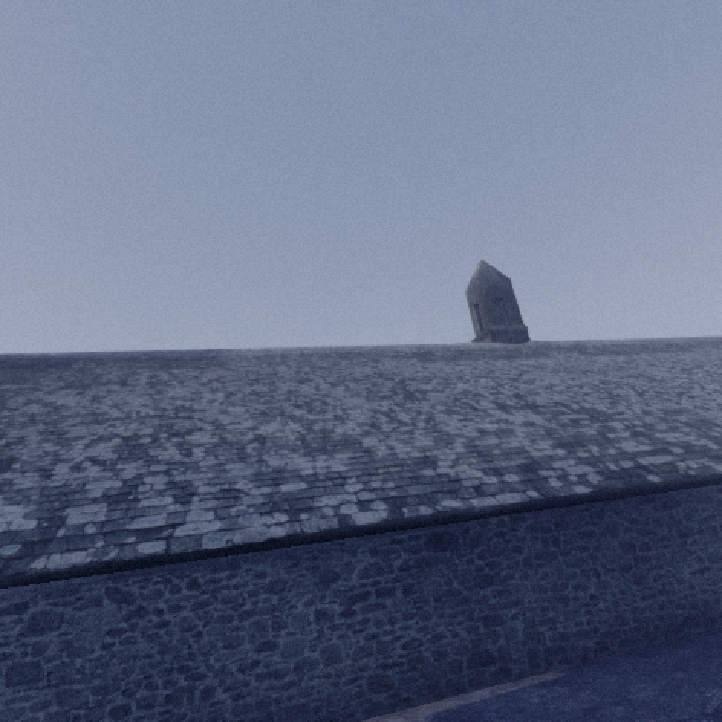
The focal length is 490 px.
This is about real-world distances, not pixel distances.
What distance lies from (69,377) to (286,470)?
24.6 ft

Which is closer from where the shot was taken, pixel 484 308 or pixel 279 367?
pixel 279 367

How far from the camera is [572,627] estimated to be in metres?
9.61

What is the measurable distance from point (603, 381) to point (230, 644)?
14.3m

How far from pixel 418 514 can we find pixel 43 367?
11.5m

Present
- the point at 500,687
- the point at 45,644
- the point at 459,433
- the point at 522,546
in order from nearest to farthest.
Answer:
the point at 45,644 → the point at 500,687 → the point at 522,546 → the point at 459,433

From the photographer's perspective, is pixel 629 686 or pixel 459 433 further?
pixel 459 433

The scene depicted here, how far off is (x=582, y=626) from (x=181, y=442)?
8.98m

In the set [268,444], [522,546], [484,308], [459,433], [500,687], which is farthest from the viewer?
[484,308]

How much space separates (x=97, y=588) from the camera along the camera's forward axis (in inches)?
310

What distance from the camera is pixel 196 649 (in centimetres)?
793

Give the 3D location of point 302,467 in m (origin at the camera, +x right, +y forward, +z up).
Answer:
(-1.26, 10.60, -2.27)

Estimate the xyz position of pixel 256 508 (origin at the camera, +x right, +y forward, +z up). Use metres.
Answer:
(-1.95, 9.29, -2.74)

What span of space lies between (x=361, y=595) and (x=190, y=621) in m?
2.84

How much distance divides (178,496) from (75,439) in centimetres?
325

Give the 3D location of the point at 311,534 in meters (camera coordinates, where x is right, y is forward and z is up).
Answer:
(-0.87, 8.79, -3.05)

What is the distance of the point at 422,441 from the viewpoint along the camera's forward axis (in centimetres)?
1198

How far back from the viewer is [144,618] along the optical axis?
25.9 feet

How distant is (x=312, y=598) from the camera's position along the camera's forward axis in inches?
339

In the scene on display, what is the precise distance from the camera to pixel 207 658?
312 inches

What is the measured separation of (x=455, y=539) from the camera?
9.63 metres

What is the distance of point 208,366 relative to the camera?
1528 centimetres
